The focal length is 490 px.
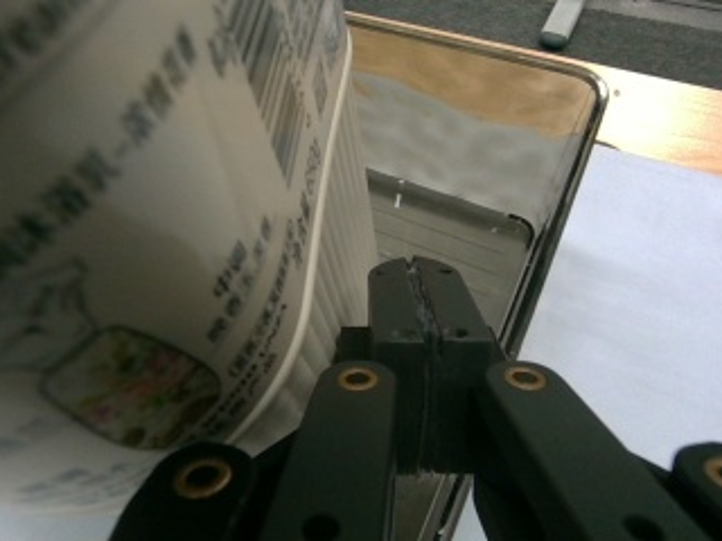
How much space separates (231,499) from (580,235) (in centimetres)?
18.5

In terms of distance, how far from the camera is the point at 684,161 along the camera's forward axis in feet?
0.784

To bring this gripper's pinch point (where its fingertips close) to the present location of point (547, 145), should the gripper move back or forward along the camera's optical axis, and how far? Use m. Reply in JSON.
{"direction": "forward", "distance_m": 0.058}

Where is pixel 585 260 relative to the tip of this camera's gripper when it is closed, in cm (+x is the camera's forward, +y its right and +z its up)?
(8.3, 8.0, 1.0)

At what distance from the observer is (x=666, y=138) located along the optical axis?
9.76 inches

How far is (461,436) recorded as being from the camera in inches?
3.18

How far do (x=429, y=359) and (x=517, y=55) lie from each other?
115 millimetres

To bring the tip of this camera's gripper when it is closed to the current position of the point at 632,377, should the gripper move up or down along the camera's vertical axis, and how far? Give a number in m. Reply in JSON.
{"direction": "down", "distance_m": 0.032}

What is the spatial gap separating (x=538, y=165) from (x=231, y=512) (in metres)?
0.163

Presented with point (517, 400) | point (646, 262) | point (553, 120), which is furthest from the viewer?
point (646, 262)

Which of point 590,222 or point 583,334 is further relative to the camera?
point 590,222

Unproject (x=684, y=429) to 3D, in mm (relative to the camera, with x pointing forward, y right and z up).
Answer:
(162, 108, -53)

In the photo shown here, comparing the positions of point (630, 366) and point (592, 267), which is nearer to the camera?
point (630, 366)

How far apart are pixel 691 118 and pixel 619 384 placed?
0.168 m

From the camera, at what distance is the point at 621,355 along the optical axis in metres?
0.175

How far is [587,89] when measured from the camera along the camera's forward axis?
0.143 meters

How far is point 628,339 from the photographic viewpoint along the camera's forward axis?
178 millimetres

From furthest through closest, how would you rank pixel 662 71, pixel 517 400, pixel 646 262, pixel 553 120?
pixel 662 71, pixel 646 262, pixel 553 120, pixel 517 400

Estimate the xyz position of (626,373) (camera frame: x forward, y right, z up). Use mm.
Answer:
(172, 94, -37)

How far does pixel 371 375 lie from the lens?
72 millimetres

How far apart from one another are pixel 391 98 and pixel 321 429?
15.2 centimetres

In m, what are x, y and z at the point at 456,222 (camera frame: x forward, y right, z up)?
(0.208, 0.041, 0.021)

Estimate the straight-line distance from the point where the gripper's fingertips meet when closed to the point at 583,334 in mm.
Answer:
101

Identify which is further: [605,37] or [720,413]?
[605,37]

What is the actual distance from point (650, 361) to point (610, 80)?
17.7 cm

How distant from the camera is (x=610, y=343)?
0.178m

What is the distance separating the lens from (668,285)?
7.36 inches
